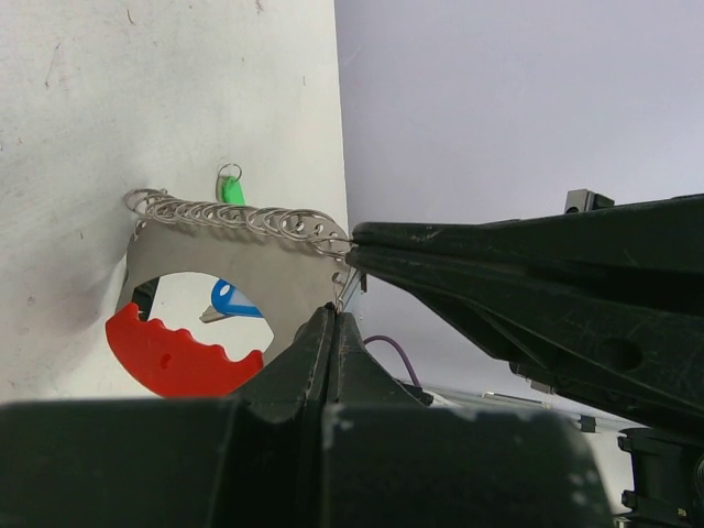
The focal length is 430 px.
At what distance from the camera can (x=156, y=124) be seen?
251mm

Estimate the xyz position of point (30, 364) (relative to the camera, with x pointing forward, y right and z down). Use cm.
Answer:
(19.4, -14.5, 4.3)

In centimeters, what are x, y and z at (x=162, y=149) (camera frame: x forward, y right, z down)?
(25.8, -11.2, -7.2)

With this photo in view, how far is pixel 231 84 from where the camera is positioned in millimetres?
318

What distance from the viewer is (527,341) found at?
0.137 m

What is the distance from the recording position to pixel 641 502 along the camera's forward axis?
370 millimetres

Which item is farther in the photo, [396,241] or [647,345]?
[396,241]

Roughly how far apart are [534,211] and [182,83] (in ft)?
1.595

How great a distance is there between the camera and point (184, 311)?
296 millimetres

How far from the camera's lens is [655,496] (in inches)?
14.62

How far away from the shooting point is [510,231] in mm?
119

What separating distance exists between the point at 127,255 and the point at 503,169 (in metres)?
0.491

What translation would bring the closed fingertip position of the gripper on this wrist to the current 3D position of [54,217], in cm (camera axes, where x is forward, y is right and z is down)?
(4.8, -13.1, -4.1)

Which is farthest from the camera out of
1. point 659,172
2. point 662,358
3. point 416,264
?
point 659,172

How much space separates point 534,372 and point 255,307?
0.112 meters

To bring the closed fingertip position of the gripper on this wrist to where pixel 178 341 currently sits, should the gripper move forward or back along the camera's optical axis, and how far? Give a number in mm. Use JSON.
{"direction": "forward", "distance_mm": 43}

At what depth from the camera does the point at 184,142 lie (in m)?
0.275

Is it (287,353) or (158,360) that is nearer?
(287,353)

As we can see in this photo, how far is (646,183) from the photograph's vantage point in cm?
53.2

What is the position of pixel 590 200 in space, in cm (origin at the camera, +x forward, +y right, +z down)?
(16.5, 9.2, -2.6)

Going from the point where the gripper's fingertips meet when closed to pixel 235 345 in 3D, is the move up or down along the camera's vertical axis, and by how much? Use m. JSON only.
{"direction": "down", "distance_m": 0.048}

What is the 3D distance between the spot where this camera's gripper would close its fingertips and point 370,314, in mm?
637

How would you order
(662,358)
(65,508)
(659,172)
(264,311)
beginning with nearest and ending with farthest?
(65,508)
(662,358)
(264,311)
(659,172)

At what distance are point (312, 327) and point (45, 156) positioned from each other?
156mm

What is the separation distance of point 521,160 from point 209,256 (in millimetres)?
492

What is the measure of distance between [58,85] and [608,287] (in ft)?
0.759

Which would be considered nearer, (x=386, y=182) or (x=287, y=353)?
(x=287, y=353)
